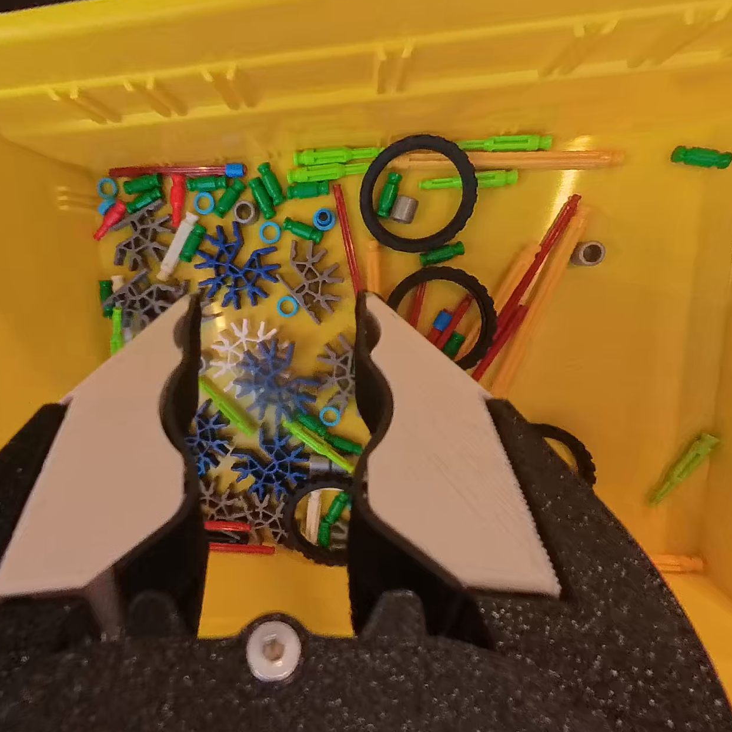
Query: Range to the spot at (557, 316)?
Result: About 20.9 cm.
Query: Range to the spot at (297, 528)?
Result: About 22.1 cm.
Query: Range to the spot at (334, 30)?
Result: About 11.0 cm.
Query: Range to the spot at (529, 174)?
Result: About 19.7 cm.
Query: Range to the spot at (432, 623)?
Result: About 7.1 cm.
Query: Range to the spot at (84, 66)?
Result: About 11.0 cm.
